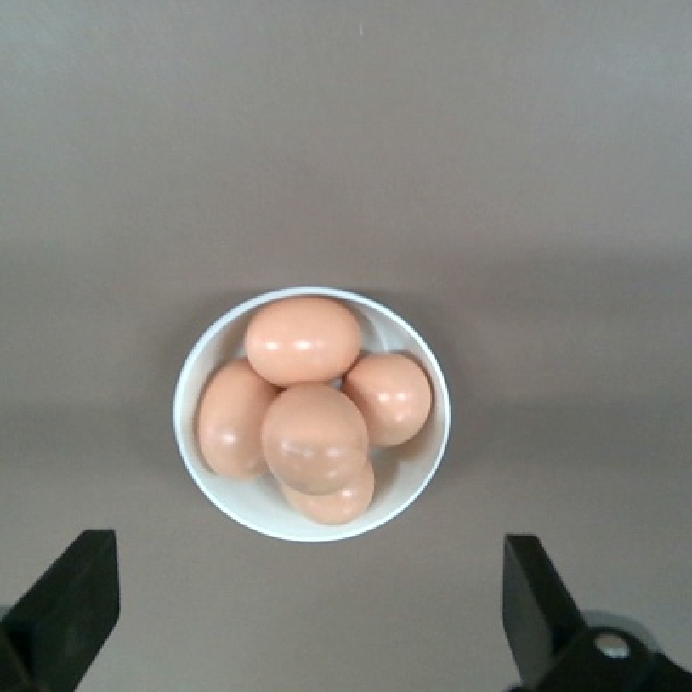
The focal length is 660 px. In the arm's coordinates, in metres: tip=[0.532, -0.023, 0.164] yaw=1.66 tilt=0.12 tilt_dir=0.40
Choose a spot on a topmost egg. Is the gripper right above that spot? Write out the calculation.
Topmost egg: pixel (300, 339)
Going straight down, the gripper lands at: (320, 409)
Offset right in the picture: about -0.008 m
Offset up in the picture: about 0.022 m
Picture right, in the arm's axes = (cos(yaw), sin(yaw)) = (cos(1.66), sin(1.66)) = (-0.089, 0.996)
Picture up, in the arm's axes = (-sin(yaw), cos(yaw)) = (-0.996, -0.089)
Move = offset right * picture right + offset up * picture up = -0.008 * (-0.089, 0.996) + 0.022 * (-0.996, -0.089) = (-0.021, -0.010) m
Goal = tip + move = (0.532, -0.023) + (-0.021, -0.010) = (0.511, -0.033) m
Distance to move = sqrt((-0.021)^2 + (-0.010)^2) = 0.023 m
Lined up (within 0.02 m)? 0.023 >= 0.02, so no
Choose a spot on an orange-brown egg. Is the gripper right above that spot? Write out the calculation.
Orange-brown egg: pixel (315, 442)
Going straight down, the gripper lands at: (320, 409)
Offset right in the picture: about -0.002 m
Offset up in the picture: about -0.010 m
Picture right, in the arm's axes = (cos(yaw), sin(yaw)) = (cos(1.66), sin(1.66)) = (-0.089, 0.996)
Picture up, in the arm's axes = (-sin(yaw), cos(yaw)) = (-0.996, -0.089)
Move = offset right * picture right + offset up * picture up = -0.002 * (-0.089, 0.996) + (-0.010) * (-0.996, -0.089) = (0.010, -0.001) m
Goal = tip + move = (0.532, -0.023) + (0.010, -0.001) = (0.542, -0.024) m
Distance to move = sqrt(0.010^2 + (-0.001)^2) = 0.010 m
Lined up (within 0.02 m)? 0.010 < 0.02, so yes
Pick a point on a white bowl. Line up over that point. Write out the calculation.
White bowl: pixel (255, 502)
Going straight down, the gripper lands at: (320, 409)
Offset right in the picture: about -0.031 m
Offset up in the picture: about -0.058 m
Picture right, in the arm's axes = (cos(yaw), sin(yaw)) = (cos(1.66), sin(1.66)) = (-0.089, 0.996)
Picture up, in the arm's axes = (-sin(yaw), cos(yaw)) = (-0.996, -0.089)
Move = offset right * picture right + offset up * picture up = -0.031 * (-0.089, 0.996) + (-0.058) * (-0.996, -0.089) = (0.061, -0.026) m
Goal = tip + move = (0.532, -0.023) + (0.061, -0.026) = (0.593, -0.049) m
Distance to move = sqrt(0.061^2 + (-0.026)^2) = 0.066 m
Lined up to begin with (within 0.02 m)? 0.066 >= 0.02, so no
